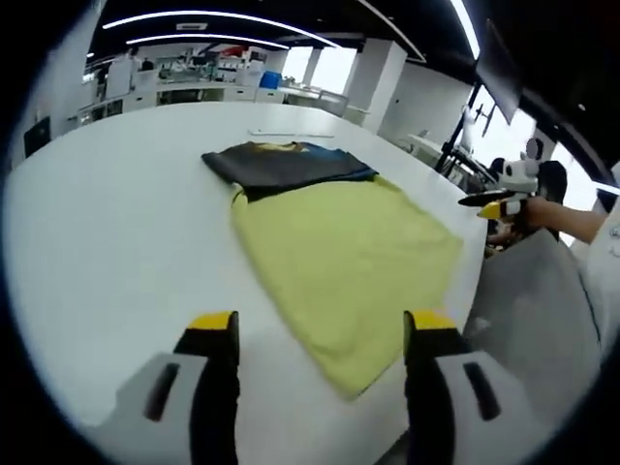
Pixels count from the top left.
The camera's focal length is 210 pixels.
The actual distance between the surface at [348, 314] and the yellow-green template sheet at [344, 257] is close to 7.0 cm.
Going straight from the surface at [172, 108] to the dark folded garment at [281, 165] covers 71.9 cm.
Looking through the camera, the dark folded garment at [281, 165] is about 33.8 cm away.
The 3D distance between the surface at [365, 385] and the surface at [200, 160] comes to 39.3 cm.
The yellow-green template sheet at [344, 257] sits 22.2 cm from the camera.
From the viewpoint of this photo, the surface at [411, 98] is 423.3 cm away.
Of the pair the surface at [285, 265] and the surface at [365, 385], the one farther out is the surface at [285, 265].
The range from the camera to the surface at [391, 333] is 16.3 cm.
